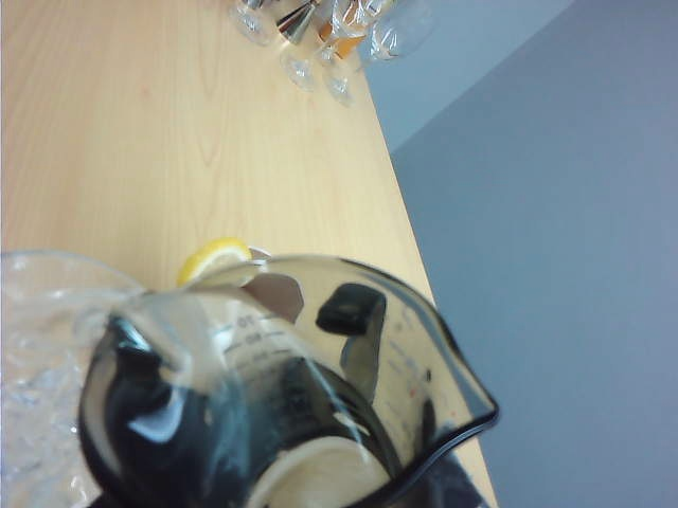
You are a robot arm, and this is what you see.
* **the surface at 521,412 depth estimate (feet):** 5.2
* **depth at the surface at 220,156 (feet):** 1.7
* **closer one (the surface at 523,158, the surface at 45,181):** surface at 45,181
